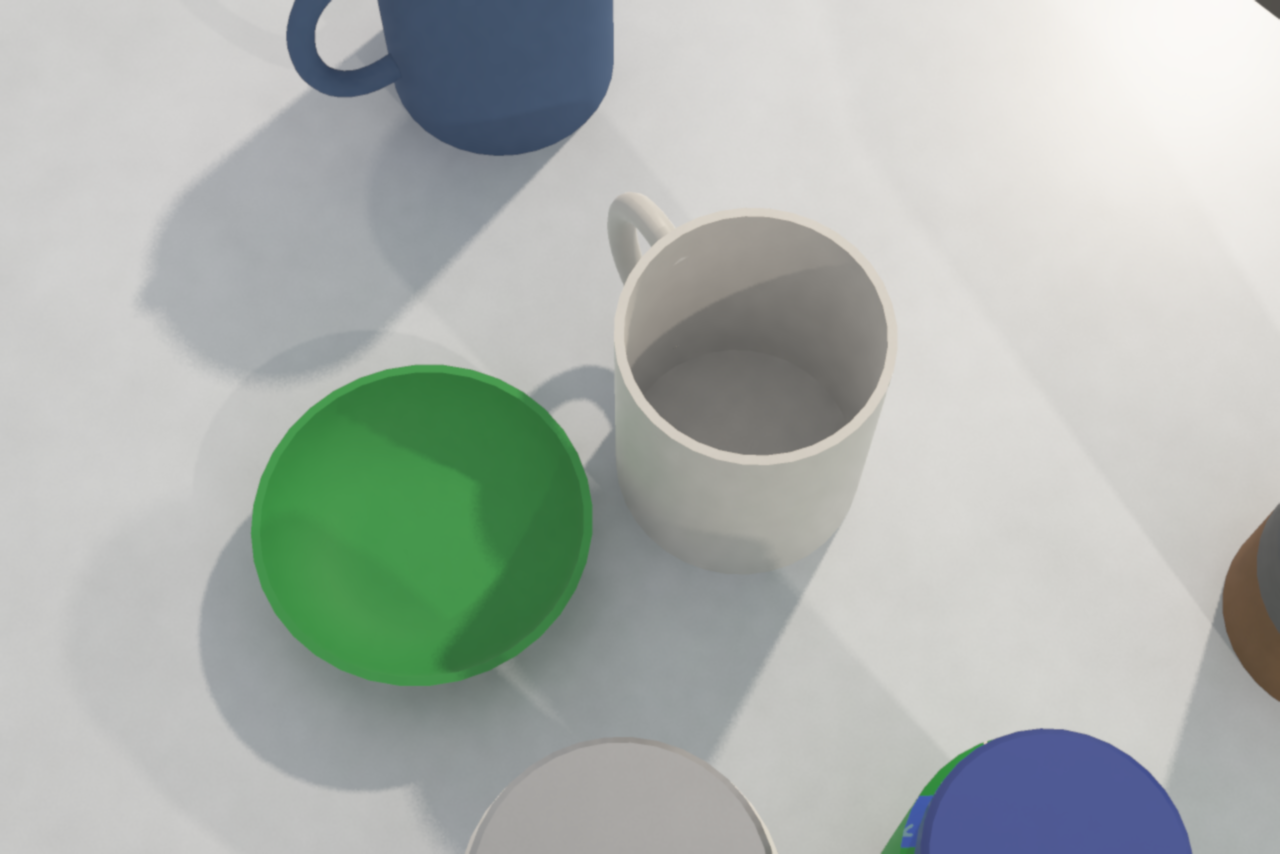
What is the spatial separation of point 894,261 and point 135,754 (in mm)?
319

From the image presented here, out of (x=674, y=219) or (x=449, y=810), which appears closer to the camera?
(x=449, y=810)

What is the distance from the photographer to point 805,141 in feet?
2.414

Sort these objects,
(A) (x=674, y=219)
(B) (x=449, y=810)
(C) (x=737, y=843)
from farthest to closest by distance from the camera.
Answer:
1. (A) (x=674, y=219)
2. (B) (x=449, y=810)
3. (C) (x=737, y=843)

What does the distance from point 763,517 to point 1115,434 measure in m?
0.151

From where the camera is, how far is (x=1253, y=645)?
0.644m

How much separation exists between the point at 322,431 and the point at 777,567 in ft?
0.535

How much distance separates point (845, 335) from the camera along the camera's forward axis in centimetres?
64.5

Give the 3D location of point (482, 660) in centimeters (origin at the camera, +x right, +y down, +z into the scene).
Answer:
(-5.2, 7.6, 63.7)

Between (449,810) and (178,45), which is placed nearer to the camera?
(449,810)

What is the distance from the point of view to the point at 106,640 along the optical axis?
66.0cm

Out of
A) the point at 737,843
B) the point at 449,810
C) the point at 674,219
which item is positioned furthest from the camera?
the point at 674,219

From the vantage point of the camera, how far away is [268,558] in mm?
646

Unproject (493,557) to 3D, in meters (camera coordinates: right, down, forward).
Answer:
(-0.050, 0.045, 0.668)

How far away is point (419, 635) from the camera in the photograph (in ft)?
2.151

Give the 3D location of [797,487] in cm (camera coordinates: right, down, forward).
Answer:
(4.8, 1.9, 59.8)

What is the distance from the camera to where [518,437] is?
0.673 metres

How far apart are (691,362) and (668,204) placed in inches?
2.63

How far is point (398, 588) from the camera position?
66.3cm

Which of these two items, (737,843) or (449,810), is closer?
(737,843)

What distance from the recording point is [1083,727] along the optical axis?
2.133 ft

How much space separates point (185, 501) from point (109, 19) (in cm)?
20.4

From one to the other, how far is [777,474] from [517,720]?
13.5 centimetres
